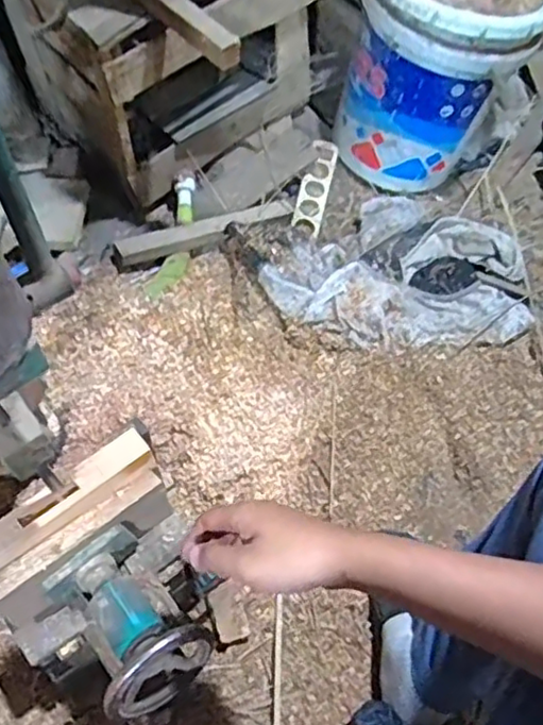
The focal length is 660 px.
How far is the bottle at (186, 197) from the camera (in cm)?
122.4
